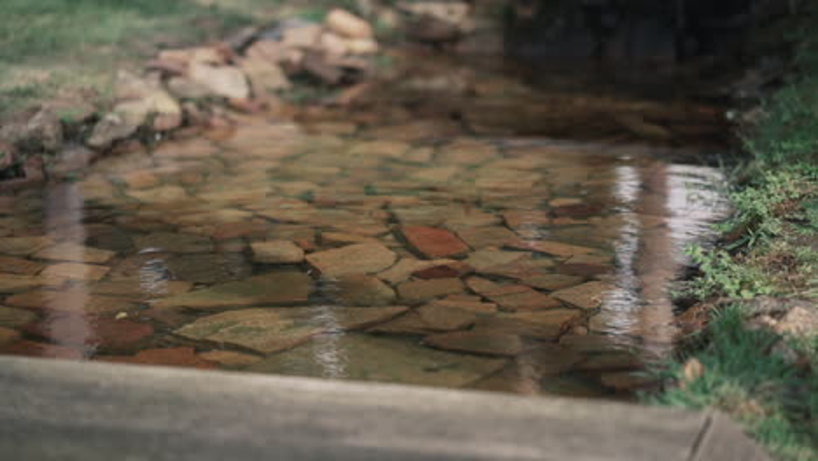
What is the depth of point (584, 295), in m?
3.62
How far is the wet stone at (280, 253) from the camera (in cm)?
417.6
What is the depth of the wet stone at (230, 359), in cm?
306.4
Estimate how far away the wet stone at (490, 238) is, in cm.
436.7
